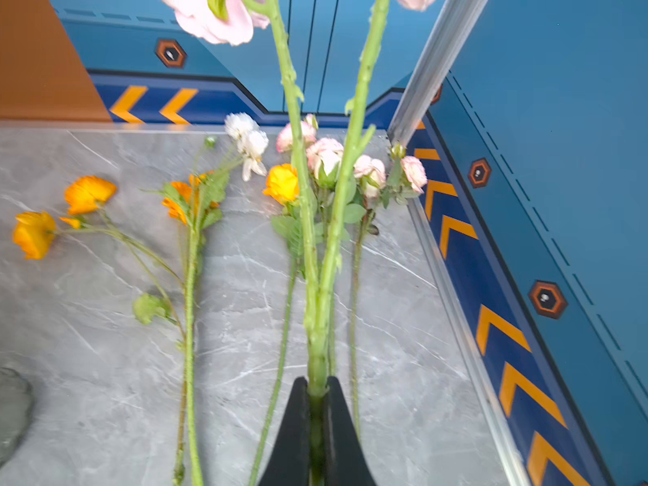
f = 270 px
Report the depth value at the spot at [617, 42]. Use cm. Maybe 27.6 cm.
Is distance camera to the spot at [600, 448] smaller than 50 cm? Yes.
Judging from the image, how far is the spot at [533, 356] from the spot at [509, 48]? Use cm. ~39.9 cm
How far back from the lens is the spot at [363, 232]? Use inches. Looks like 18.1 in.
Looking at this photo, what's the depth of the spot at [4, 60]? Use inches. Estimated at 15.4 in.
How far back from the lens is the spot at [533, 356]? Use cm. Maybe 38.2 cm.
